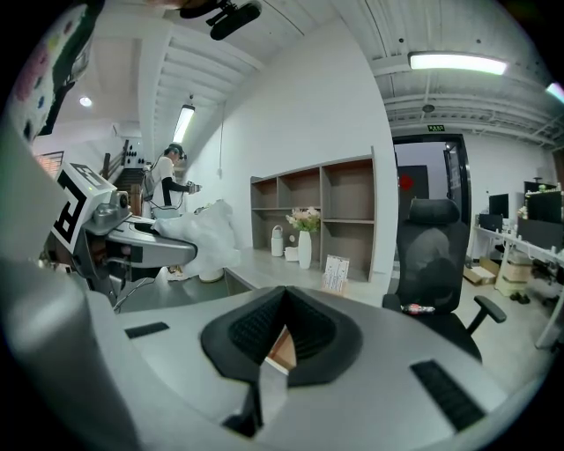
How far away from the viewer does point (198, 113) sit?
201.7 centimetres

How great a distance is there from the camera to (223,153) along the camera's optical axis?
165.5 centimetres

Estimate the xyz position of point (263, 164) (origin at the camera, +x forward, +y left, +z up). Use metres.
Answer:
(1.100, 0.181, 0.517)

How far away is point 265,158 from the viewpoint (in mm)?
1080

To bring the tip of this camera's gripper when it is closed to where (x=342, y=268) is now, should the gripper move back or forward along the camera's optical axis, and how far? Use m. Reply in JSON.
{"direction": "forward", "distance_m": 0.368}

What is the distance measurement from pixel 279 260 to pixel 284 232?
9.41 inches

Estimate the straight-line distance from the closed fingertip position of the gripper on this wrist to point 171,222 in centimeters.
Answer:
14.6

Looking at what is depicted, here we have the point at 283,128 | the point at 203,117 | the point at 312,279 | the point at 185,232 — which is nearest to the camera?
the point at 185,232

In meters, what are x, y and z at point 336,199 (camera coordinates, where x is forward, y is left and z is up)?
(0.713, -0.291, 0.133)

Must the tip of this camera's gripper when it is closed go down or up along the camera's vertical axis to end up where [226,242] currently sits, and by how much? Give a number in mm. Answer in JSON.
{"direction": "up", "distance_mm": 28}

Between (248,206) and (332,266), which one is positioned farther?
(248,206)

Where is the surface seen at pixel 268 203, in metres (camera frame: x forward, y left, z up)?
(1.079, 0.134, 0.159)

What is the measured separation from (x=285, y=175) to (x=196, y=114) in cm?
304.7

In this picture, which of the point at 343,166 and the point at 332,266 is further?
the point at 343,166

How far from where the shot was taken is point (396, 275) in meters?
1.02

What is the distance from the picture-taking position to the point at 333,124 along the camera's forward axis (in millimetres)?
661

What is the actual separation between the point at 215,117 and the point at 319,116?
2304 mm

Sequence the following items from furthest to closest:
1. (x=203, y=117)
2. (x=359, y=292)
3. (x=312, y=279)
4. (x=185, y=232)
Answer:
(x=203, y=117) → (x=312, y=279) → (x=359, y=292) → (x=185, y=232)

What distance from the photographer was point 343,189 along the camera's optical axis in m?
0.68

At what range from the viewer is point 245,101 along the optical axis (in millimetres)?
1260

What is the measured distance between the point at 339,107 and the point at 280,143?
19.70 inches

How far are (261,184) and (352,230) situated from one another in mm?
769

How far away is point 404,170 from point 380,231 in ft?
11.29

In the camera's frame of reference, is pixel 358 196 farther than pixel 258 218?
No

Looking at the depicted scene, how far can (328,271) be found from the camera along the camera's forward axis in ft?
1.67

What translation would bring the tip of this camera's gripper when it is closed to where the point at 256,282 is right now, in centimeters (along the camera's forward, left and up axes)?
(47.2, 12.1, -22.2)

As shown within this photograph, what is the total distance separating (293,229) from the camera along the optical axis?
0.95 meters
